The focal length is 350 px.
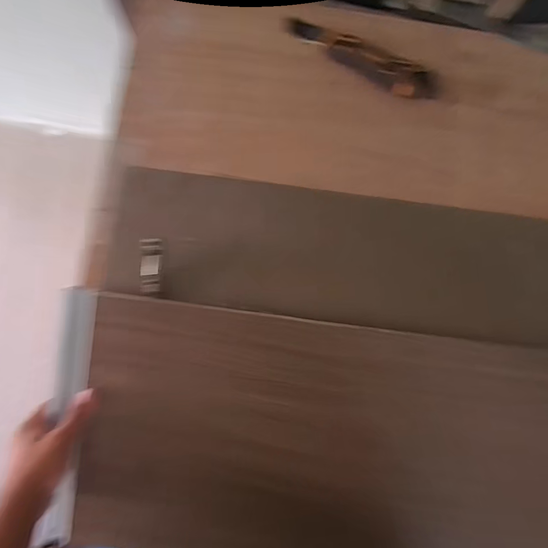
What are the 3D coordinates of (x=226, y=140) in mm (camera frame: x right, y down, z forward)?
(-70, -198, 524)

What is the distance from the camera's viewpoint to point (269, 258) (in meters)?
0.535

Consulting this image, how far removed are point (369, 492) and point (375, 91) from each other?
1.732ft

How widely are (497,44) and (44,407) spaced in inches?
28.97

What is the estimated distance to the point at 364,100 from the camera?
1.621 feet

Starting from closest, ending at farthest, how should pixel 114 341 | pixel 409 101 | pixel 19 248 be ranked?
pixel 114 341, pixel 409 101, pixel 19 248

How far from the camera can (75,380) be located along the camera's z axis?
422mm

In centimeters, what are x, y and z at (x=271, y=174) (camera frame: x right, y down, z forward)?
(-0.4, -14.9, 52.6)

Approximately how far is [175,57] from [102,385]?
1.466ft

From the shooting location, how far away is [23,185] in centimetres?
140.6

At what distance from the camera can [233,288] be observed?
0.525m

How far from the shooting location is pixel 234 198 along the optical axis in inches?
20.62

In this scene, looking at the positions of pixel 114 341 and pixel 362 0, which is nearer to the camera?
pixel 114 341

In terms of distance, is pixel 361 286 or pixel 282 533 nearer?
pixel 282 533

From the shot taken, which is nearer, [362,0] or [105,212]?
[105,212]

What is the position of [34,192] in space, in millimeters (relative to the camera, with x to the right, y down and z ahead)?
(-962, -328, 1422)

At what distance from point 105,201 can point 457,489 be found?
57.0cm

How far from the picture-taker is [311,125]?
52.1 cm

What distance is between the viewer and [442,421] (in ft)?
1.409

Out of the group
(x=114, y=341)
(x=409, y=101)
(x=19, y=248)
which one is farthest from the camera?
(x=19, y=248)

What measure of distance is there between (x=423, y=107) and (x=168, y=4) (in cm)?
36.9

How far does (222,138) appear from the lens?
1.711 ft

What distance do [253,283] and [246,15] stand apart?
380mm
